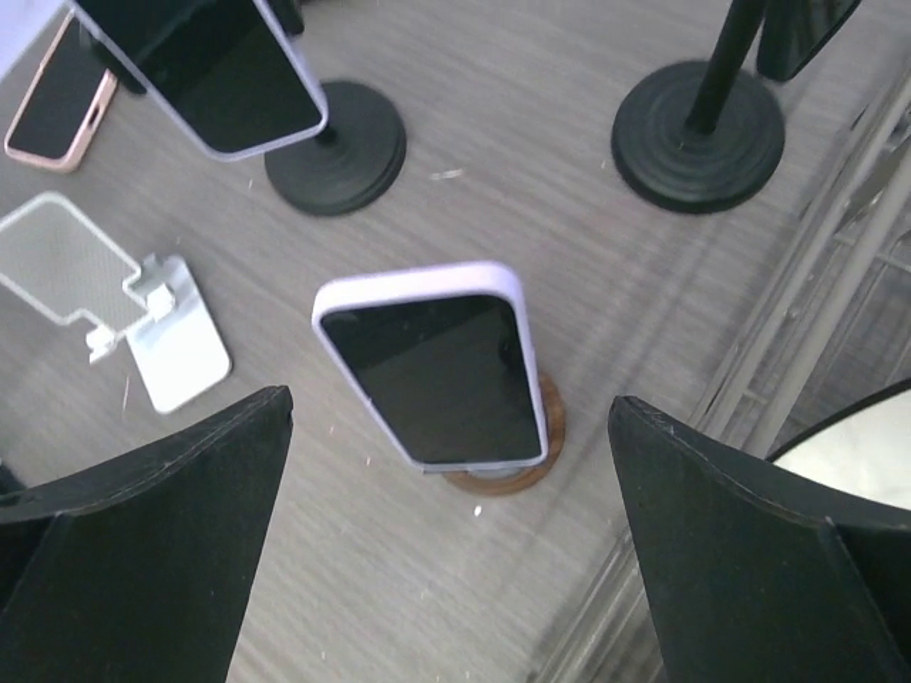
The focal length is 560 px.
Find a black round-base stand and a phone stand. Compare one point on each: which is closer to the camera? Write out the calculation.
Black round-base stand: pixel (330, 174), depth ≈ 40.9 cm
Phone stand: pixel (698, 138), depth ≈ 36.6 cm
Compare the depths: 36.6 < 40.9
Closer: phone stand
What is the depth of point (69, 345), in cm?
43.5
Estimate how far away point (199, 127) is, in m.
0.29
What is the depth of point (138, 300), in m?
0.37
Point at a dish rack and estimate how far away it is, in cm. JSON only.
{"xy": [823, 340], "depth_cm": 15.0}
